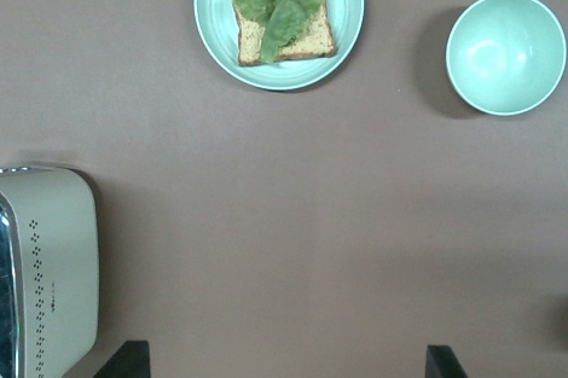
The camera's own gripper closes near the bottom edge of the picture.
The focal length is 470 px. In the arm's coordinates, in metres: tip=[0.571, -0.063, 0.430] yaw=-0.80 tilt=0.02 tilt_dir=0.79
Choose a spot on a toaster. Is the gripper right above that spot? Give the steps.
Toaster: at (12, 231)
Going straight down, the gripper lands at: (310, 217)
Offset right in the picture: about -0.266 m
Offset up in the picture: about 0.015 m (as if seen from straight overhead; perspective puts the point's pixel below the landing spot)
Picture right, in the arm's axes = (cos(yaw), sin(yaw)) = (cos(-0.80), sin(-0.80)) = (0.697, -0.717)
Picture up, in the arm's axes = (-sin(yaw), cos(yaw)) = (0.717, 0.697)
Move = offset right * picture right + offset up * picture up = -0.266 * (0.697, -0.717) + 0.015 * (0.717, 0.697) = (-0.175, 0.201) m
New position = tip + move = (0.571, -0.063) + (-0.175, 0.201) = (0.396, 0.138) m
Length of the move = sqrt((-0.175)^2 + 0.201^2) = 0.267 m
Lined up (within 0.02 m)? 0.267 >= 0.02, so no
